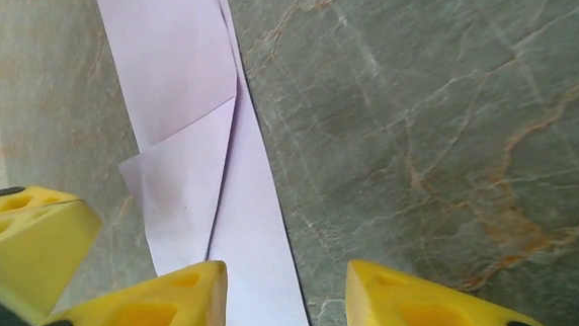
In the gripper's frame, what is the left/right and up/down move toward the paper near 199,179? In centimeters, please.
Move 4 cm to the left and 2 cm down.
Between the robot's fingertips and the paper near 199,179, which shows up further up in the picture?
The paper near 199,179 is further up in the picture.
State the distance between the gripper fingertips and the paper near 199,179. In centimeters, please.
Something like 9 cm.
